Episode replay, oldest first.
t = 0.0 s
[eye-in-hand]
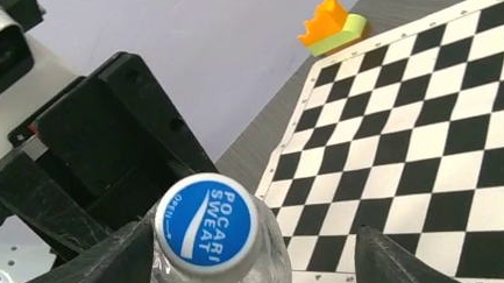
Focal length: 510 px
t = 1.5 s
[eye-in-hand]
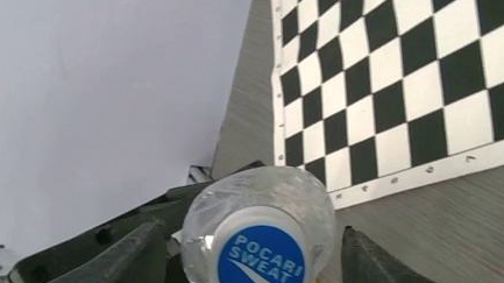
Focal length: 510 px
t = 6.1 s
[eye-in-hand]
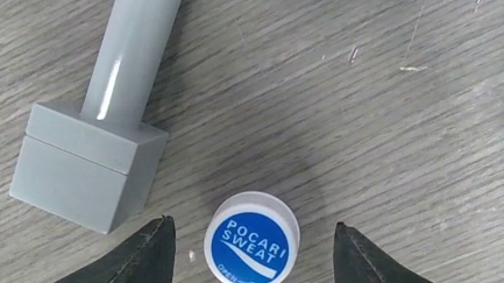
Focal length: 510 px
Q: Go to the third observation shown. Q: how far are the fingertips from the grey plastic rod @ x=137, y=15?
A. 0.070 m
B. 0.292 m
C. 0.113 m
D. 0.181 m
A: A
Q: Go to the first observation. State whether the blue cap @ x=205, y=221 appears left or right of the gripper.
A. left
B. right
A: A
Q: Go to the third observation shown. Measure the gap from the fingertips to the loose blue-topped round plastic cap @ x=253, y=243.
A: 0.008 m
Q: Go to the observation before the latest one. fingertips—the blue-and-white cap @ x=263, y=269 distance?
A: 0.015 m
